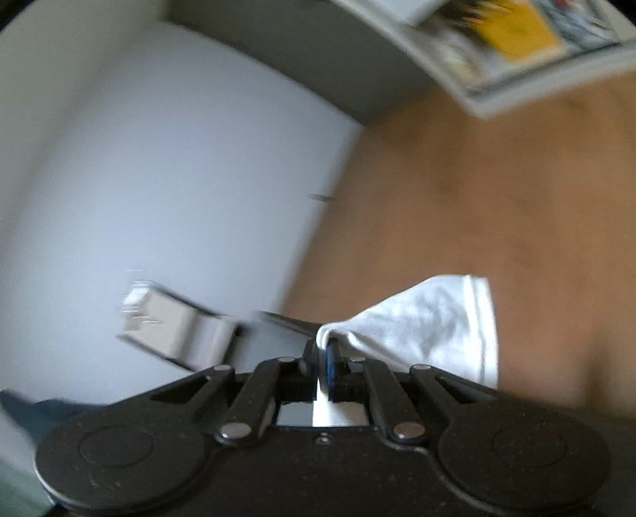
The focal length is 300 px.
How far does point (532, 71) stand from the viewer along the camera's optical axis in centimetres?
68.4

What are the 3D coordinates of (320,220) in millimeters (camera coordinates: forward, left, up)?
(2008, 28, 403)

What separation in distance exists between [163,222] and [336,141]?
1.398 meters

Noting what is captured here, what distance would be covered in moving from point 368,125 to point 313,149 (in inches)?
20.75

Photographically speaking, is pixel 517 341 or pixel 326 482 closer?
pixel 326 482

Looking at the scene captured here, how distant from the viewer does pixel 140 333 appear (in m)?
1.431

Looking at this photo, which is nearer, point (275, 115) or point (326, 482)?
point (326, 482)

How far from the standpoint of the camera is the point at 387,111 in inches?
76.70

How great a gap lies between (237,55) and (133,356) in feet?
7.749

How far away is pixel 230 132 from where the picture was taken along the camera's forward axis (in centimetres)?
179.4

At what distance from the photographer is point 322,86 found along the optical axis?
197.3cm

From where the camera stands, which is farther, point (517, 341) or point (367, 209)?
point (367, 209)

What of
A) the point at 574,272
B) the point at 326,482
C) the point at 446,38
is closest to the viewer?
the point at 326,482

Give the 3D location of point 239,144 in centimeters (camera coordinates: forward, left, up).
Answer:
(181.7, 58.4, 92.0)

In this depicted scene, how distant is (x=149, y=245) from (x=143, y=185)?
0.397 metres

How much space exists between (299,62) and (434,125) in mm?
1260

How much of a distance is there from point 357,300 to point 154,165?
1.527m

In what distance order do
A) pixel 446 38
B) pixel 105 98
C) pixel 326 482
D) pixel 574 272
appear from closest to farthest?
pixel 326 482 → pixel 574 272 → pixel 446 38 → pixel 105 98

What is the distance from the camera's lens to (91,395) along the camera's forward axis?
4.292 feet

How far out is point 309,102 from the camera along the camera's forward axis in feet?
6.767

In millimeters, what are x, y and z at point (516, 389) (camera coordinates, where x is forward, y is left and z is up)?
(491, -399, -231)

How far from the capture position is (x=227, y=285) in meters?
1.737

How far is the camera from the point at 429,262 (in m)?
0.923
